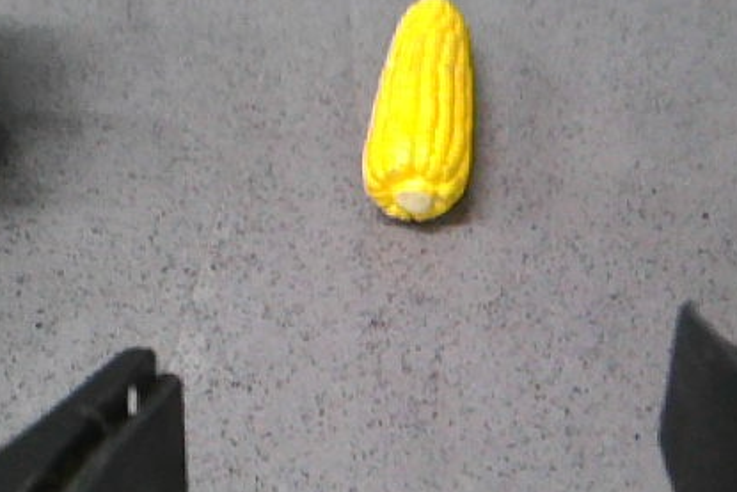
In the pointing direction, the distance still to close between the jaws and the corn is 30cm.
